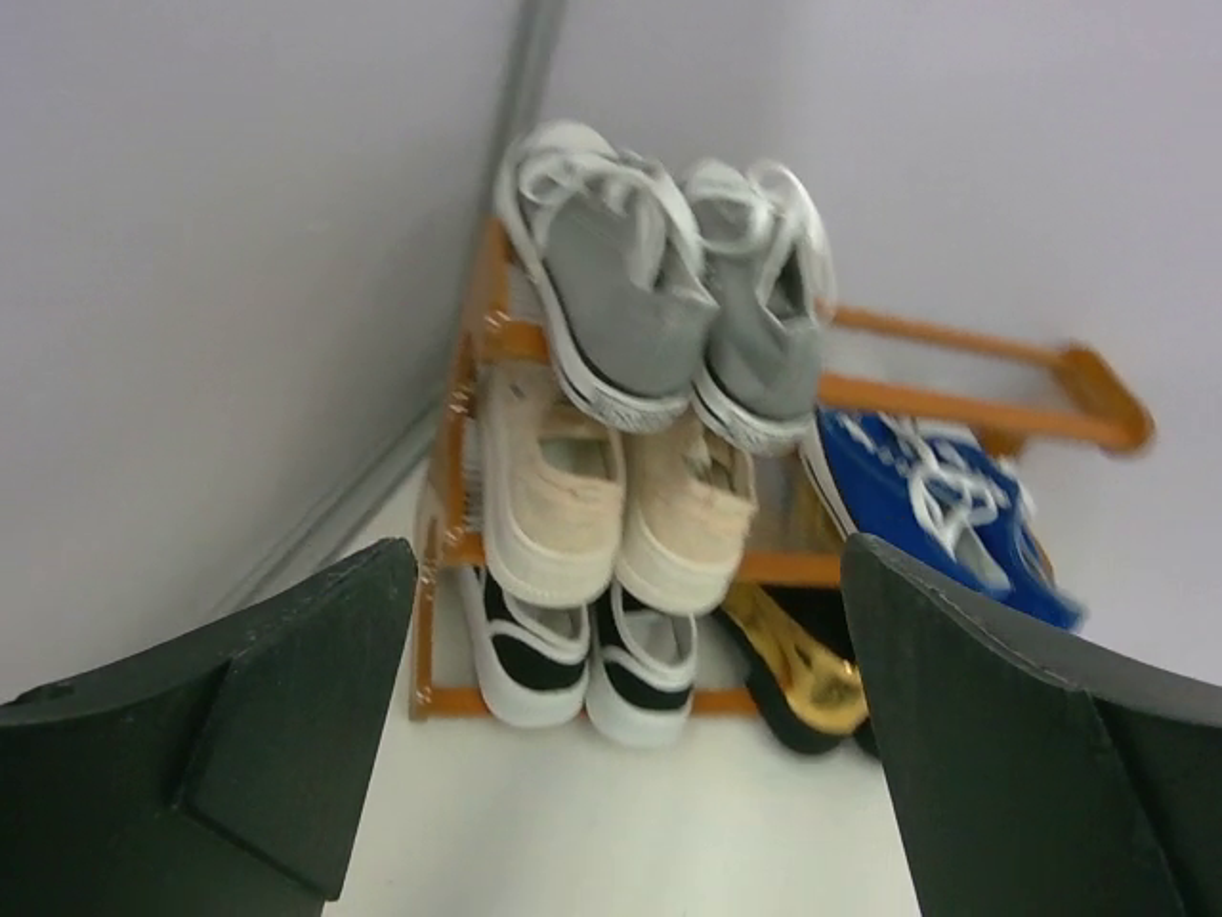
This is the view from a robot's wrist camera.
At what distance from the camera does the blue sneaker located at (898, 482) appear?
54.1 centimetres
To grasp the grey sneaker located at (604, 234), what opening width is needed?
8.3 centimetres
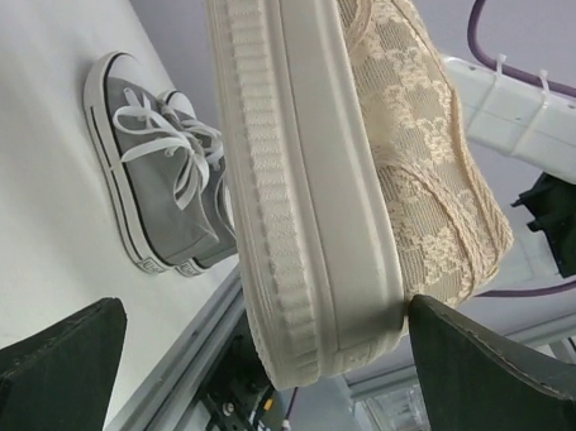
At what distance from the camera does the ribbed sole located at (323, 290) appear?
13.7 centimetres
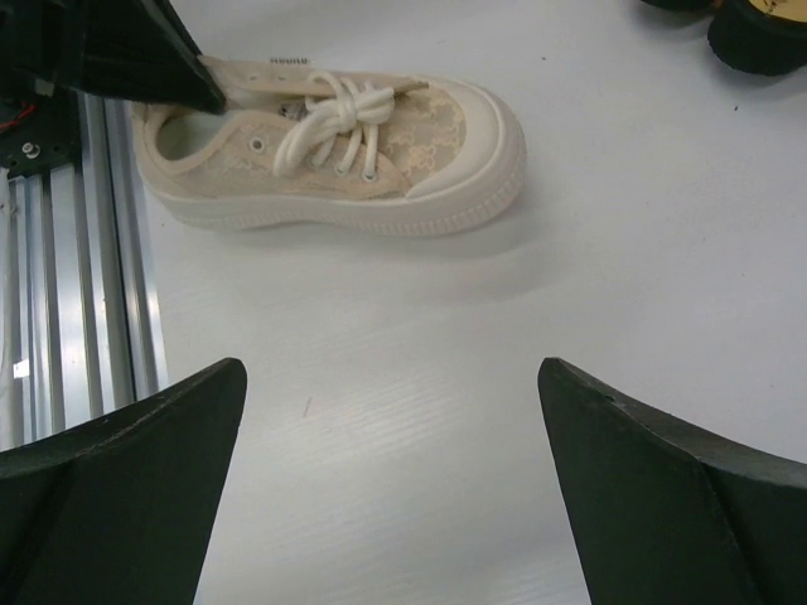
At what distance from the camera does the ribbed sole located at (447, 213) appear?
28.9 centimetres
